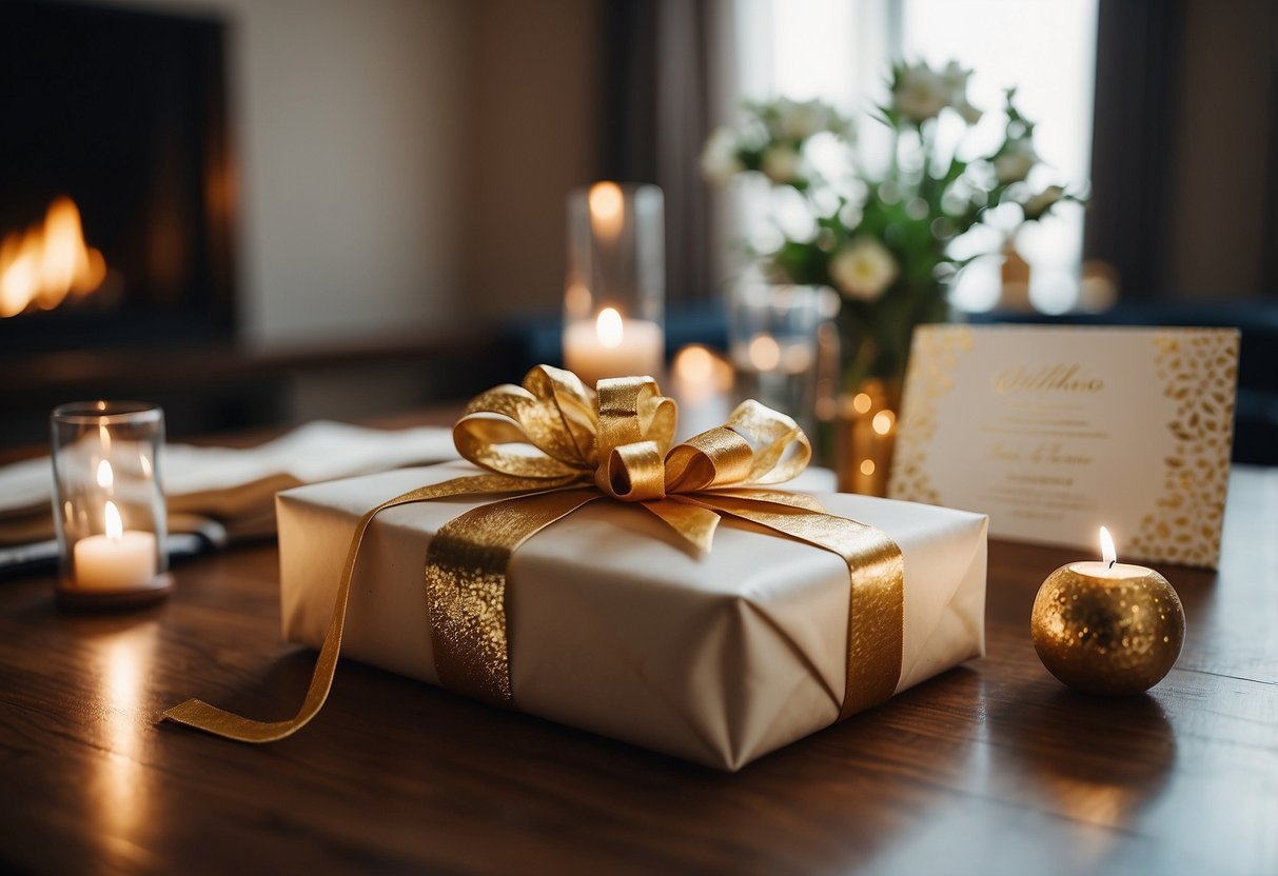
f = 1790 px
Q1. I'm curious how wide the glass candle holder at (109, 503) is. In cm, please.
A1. About 5.9 cm.

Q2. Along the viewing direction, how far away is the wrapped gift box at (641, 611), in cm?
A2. About 77.9 cm.

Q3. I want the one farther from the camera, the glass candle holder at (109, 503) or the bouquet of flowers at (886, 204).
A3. The bouquet of flowers.

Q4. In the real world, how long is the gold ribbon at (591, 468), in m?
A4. About 0.357 m.

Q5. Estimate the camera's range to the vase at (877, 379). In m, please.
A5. About 1.324 m.

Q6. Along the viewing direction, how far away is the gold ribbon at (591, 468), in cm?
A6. About 90.1 cm.

